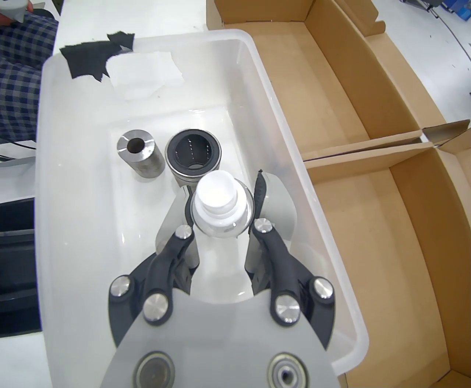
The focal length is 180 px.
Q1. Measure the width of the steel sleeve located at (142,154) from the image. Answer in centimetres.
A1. 3.6 centimetres

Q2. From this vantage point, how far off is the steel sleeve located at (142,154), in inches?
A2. 6.9 inches

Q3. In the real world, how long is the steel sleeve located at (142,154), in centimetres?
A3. 5.7 centimetres

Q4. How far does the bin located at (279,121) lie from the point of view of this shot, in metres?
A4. 0.148 metres

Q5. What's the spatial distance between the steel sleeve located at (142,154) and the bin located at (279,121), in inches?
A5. 5.3 inches

